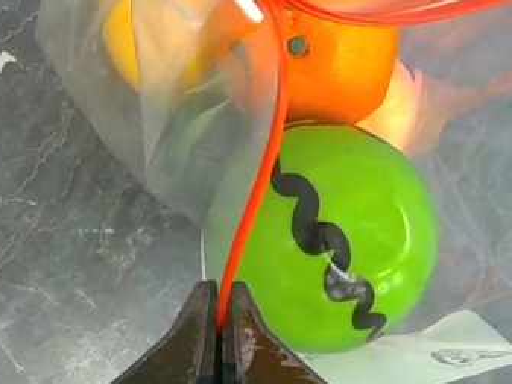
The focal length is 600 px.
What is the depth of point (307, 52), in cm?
20.7
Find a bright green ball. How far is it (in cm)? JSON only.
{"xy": [339, 254], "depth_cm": 18.0}
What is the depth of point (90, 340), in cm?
27.9
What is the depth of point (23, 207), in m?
0.267
